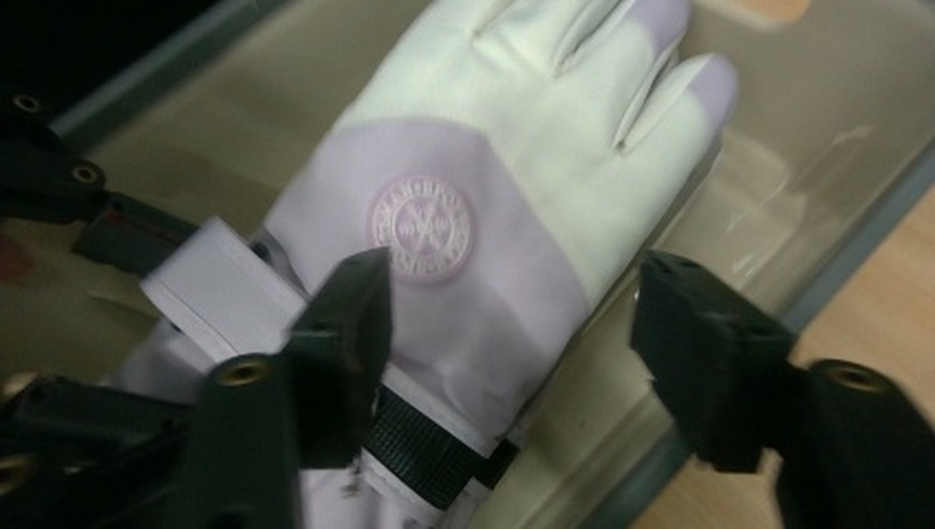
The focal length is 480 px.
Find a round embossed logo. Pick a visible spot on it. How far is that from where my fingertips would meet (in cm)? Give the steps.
Where the fingertips would meet: pixel (504, 292), depth ≈ 11.2 cm
Round embossed logo: pixel (422, 225), depth ≈ 13.1 cm
Forward = object depth - fingertip depth = 13.1 - 11.2 = 1.9 cm
Right of the fingertips ≈ -2.1 cm
Down from the fingertips ≈ -1.7 cm
Total distance = √(forward² + right² + down²) = √(1.9² + (-2.1)² + (-1.7)²) = 3.3 cm
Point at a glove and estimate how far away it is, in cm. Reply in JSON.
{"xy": [497, 166], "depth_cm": 13.9}
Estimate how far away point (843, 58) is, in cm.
15.5
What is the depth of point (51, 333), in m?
0.168
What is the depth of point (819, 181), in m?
0.178
